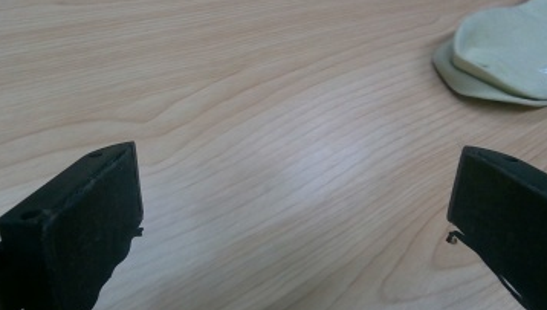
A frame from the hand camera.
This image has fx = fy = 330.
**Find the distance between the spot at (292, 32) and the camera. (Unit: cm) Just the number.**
21.2

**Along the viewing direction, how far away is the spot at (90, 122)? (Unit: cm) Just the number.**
15.3

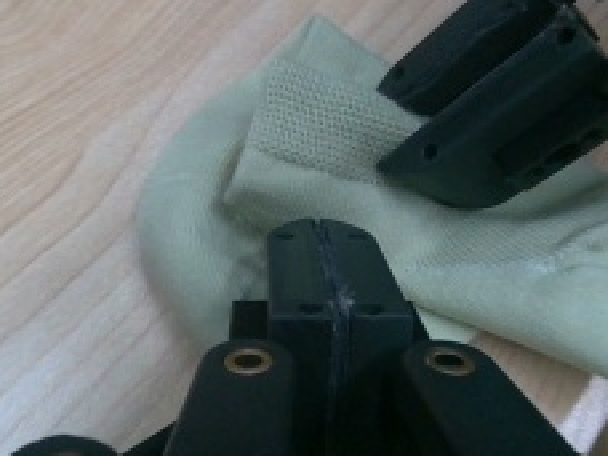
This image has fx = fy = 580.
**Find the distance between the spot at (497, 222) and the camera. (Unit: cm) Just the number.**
12.2

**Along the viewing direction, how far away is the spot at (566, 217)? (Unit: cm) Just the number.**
12.3

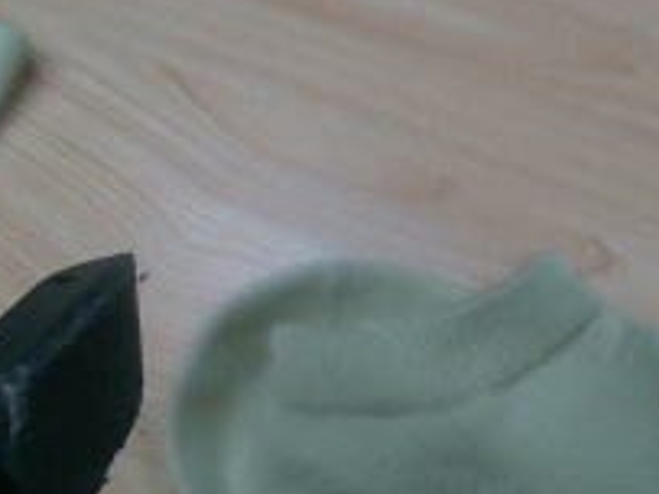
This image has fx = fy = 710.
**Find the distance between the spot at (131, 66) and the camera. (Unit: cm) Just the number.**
22.3

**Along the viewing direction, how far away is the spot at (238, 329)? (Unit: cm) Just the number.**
14.5

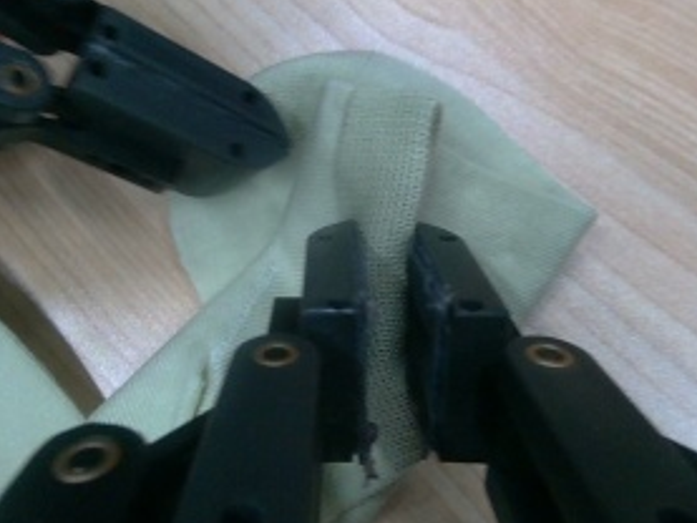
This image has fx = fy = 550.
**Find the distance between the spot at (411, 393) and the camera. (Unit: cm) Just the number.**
8.8

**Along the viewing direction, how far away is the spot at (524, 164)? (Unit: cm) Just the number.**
11.2

